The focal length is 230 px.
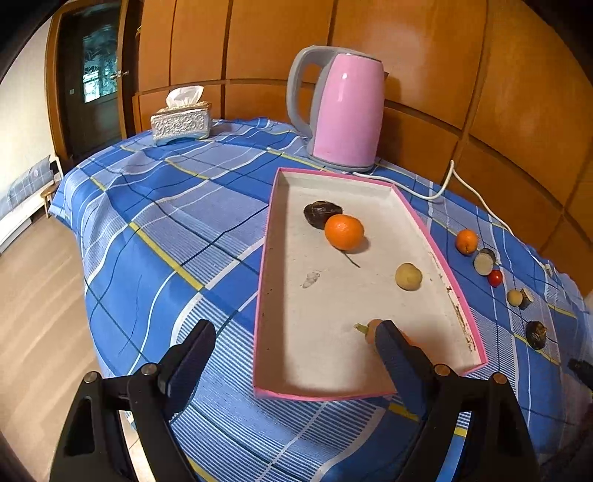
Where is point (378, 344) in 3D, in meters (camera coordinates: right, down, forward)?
(0.043, 0.044, 0.105)

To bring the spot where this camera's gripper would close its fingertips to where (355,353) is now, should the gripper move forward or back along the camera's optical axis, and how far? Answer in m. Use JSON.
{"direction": "forward", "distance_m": 0.028}

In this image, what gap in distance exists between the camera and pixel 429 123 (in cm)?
40.0

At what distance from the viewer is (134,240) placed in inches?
8.59

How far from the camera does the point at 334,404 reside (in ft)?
0.435

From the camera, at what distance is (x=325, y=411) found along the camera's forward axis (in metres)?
0.131

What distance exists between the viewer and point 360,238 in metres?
0.221

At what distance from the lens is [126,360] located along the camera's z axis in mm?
174

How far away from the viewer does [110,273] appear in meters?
0.213

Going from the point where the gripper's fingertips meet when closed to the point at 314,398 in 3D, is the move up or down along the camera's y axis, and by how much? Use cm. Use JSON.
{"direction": "down", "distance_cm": 4.3}

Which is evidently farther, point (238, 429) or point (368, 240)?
point (368, 240)

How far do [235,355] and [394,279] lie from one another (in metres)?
0.166

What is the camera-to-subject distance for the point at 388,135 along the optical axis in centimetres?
47.2

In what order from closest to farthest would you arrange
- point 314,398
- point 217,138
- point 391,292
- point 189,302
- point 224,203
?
point 314,398, point 189,302, point 391,292, point 224,203, point 217,138

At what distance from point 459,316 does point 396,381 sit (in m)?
0.144

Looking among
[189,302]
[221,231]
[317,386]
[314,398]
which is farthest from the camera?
[221,231]

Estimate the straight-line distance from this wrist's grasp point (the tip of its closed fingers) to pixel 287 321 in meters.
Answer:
0.045

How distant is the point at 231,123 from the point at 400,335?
750 mm

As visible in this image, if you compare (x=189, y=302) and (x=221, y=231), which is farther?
(x=221, y=231)

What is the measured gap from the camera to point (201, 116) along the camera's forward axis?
18.83 inches

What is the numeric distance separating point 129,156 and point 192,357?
588 mm

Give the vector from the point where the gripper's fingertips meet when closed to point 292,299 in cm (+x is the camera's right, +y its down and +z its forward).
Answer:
(-0.2, 0.0, 5.8)

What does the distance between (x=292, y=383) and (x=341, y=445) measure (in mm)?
61

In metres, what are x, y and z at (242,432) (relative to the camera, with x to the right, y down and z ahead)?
(-0.037, 0.126, 0.126)

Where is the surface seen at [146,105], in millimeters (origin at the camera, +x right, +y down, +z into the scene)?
(-816, -838, 839)

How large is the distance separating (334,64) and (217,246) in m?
0.354

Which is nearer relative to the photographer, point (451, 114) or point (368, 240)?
point (368, 240)
